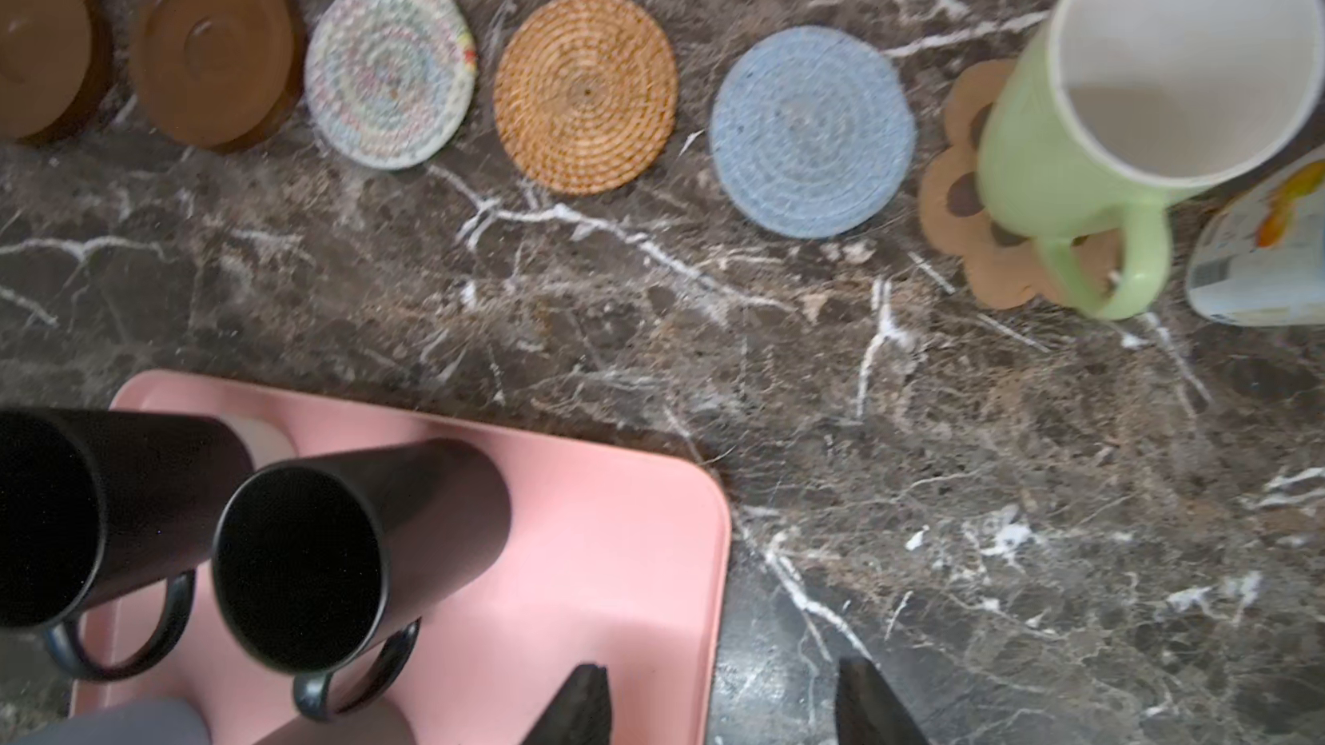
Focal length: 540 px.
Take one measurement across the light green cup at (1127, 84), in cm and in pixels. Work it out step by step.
True size ≈ 7.6 cm
Opposite edges: (1048, 15), (1236, 178)
Apparent size = √((1236 - 1048)² + (178 - 15)²) = 249 px
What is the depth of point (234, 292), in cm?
33.0
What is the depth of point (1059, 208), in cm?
21.3
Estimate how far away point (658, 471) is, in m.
0.297
